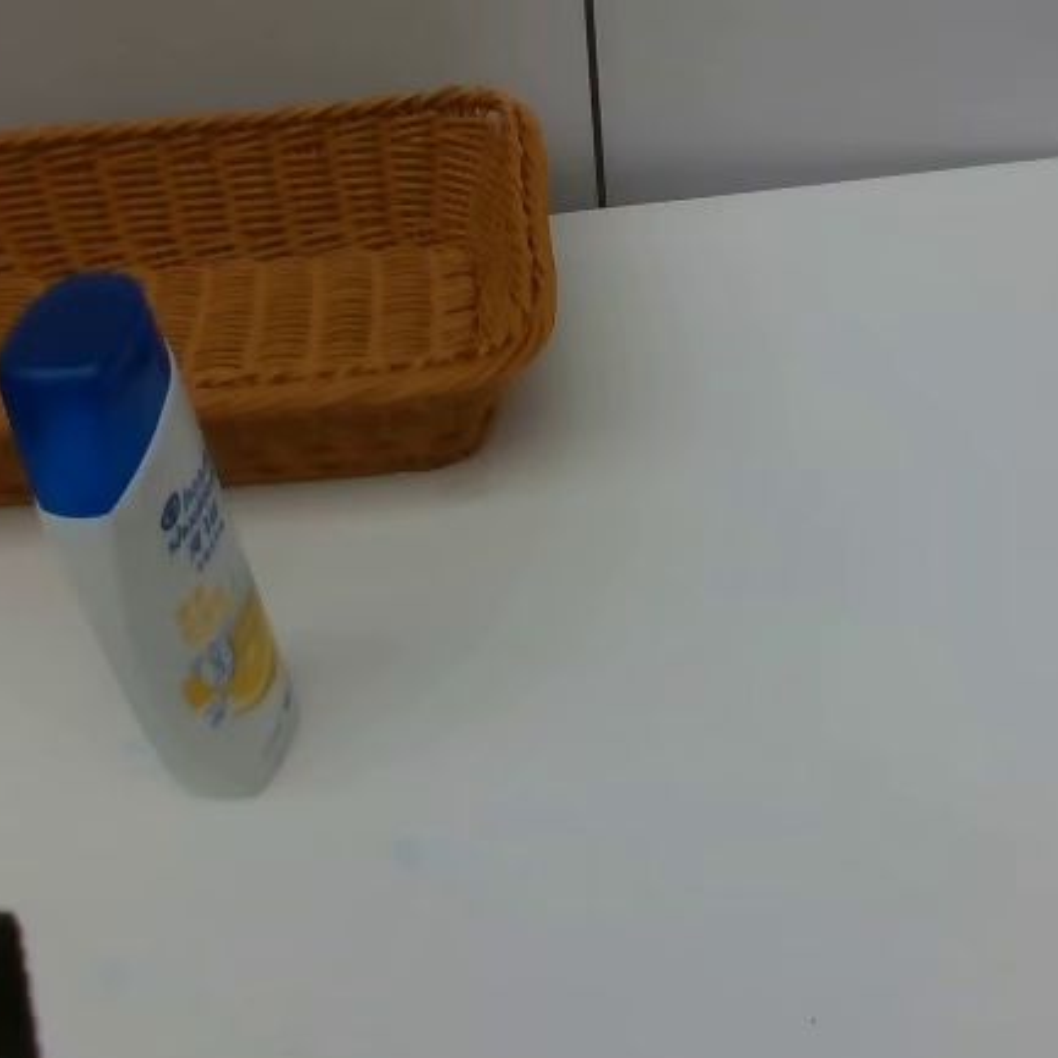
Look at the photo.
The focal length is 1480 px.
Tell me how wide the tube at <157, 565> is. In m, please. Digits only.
0.045
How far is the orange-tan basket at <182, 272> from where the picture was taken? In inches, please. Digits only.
27.0
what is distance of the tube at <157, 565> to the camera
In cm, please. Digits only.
39.2
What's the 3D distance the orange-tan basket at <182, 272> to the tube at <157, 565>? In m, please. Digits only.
0.332
